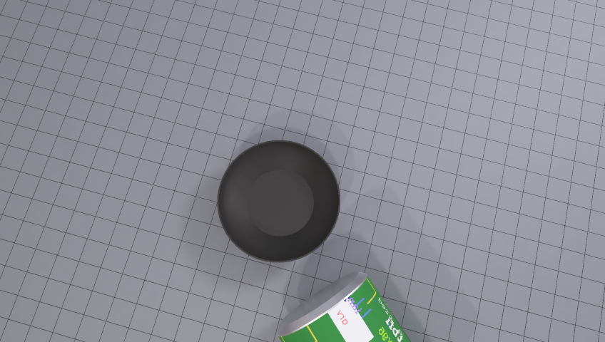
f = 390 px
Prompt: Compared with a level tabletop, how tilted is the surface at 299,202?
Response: 0°

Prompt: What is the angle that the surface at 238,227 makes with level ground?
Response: 47°

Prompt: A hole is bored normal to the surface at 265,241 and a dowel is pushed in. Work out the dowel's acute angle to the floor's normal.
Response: 44°

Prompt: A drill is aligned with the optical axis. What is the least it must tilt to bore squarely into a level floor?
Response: 11°

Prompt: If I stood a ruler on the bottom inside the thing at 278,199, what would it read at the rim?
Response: 0.8 inches

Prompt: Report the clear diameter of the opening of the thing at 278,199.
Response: 3.6 inches

